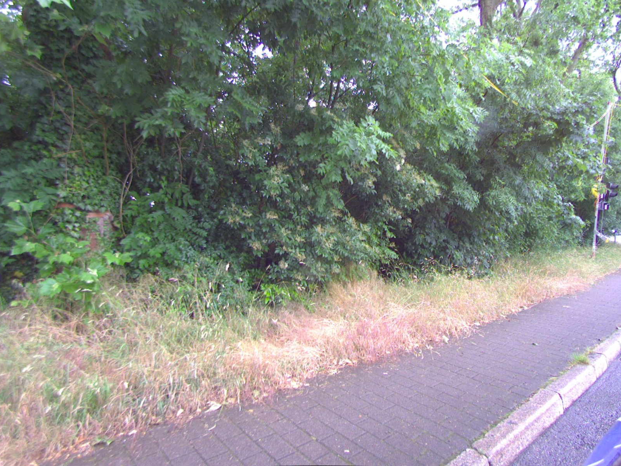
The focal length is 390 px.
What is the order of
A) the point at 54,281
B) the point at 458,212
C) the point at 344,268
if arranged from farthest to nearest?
the point at 458,212, the point at 344,268, the point at 54,281

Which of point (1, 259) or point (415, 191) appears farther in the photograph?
point (415, 191)

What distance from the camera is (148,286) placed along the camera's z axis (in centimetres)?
416

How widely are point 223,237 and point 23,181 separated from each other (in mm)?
2241

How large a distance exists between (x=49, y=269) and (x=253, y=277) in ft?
7.40

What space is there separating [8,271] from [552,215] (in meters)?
11.9

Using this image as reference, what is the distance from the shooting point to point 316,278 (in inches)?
247

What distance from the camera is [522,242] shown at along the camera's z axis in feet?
37.8

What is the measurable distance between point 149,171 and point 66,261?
130 centimetres

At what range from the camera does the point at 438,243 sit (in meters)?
8.36

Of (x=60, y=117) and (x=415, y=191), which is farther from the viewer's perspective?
(x=415, y=191)

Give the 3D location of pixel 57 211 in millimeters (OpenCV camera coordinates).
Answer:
(-2509, -207, 3901)

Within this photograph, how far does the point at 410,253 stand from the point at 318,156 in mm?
4686

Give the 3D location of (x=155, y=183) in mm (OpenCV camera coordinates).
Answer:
(-1745, -537, 4398)

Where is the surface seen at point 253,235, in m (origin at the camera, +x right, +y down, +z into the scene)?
(-0.73, 0.04, 5.01)

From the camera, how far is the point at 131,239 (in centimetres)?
419

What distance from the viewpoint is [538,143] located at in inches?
273

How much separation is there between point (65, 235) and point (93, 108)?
4.30ft

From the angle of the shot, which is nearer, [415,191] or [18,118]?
[18,118]

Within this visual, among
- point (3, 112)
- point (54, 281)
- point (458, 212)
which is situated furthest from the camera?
point (458, 212)

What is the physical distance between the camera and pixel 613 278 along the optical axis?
35.2 feet

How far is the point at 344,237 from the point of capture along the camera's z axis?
5462 mm

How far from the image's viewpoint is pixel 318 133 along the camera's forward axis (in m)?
4.43
